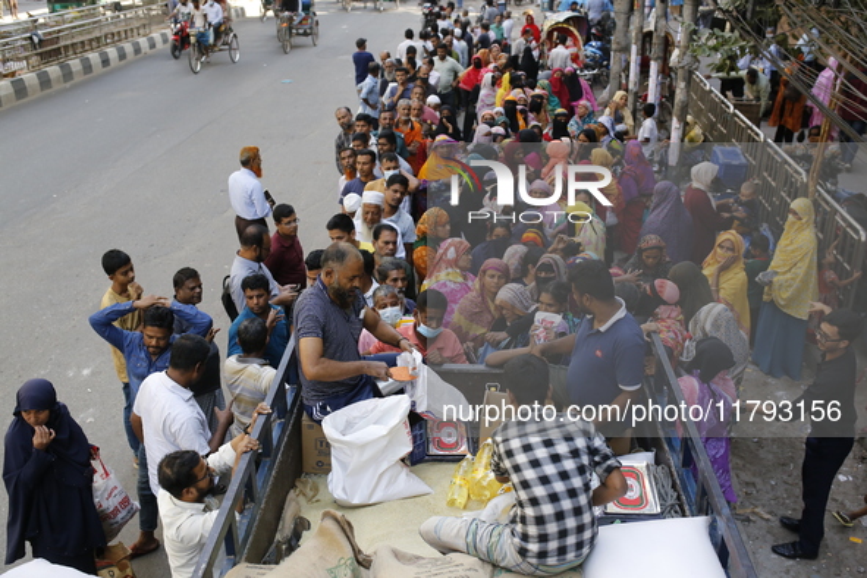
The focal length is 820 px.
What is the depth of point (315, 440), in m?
4.090
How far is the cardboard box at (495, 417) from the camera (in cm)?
405.9
